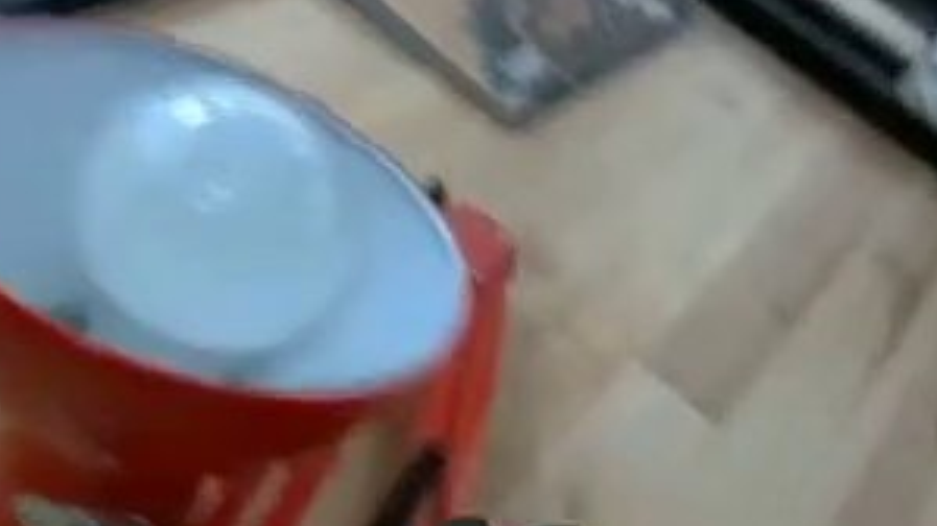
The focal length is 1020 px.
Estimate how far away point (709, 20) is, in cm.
64.5
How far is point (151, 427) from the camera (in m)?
0.18
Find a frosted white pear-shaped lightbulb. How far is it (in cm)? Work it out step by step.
Pixel: (208, 208)
Endpoints: (81, 243), (348, 209)
Apparent size = sqrt((348 - 81)^2 + (243 - 209)^2) = 269 px
Physical size ≈ 5.5 cm
Depth = focal length * physical size / apparent size = 1020 * 5.5 / 269 = 20.9 cm
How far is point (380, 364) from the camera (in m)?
0.20
